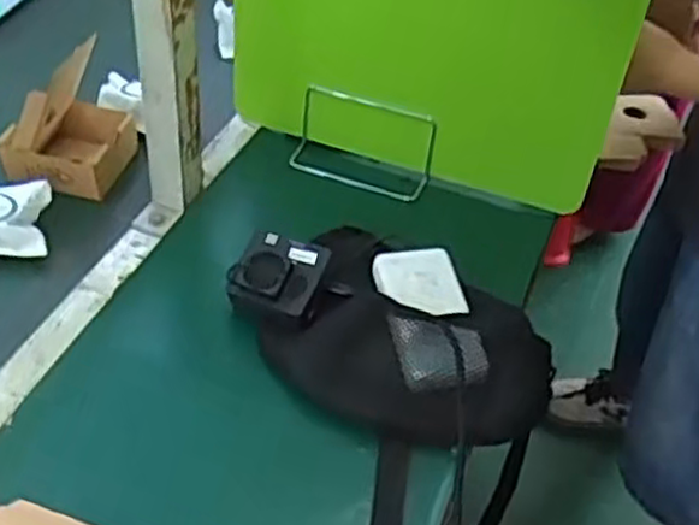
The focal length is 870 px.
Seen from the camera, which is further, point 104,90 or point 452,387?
point 104,90

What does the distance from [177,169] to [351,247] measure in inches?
7.62

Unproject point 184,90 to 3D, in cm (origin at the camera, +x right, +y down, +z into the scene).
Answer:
(-15.7, -16.4, 82.7)

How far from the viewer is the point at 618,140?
3.369 ft

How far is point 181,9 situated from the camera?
77.0 cm

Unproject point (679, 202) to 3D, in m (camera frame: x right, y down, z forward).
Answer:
(0.454, -0.082, 1.229)

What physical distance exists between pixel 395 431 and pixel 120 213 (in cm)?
38.3

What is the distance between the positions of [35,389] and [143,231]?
21.4cm

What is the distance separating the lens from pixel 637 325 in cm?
141.9

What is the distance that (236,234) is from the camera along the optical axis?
93.2 cm

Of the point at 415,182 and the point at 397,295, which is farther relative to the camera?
the point at 415,182

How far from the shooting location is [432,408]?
72.0 cm

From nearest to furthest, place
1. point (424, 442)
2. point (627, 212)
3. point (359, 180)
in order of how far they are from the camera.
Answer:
1. point (424, 442)
2. point (359, 180)
3. point (627, 212)

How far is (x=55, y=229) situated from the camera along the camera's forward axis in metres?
0.88

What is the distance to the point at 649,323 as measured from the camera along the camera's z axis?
141.7 centimetres

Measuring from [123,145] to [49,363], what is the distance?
303 mm

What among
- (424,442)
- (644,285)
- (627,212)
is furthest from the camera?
(627,212)

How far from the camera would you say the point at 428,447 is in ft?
2.30

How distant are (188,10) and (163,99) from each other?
0.09 m

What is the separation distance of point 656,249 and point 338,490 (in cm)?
80.3

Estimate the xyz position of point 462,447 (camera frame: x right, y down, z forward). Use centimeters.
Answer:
(9.0, 14.7, 69.9)

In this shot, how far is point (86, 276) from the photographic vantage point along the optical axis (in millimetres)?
831
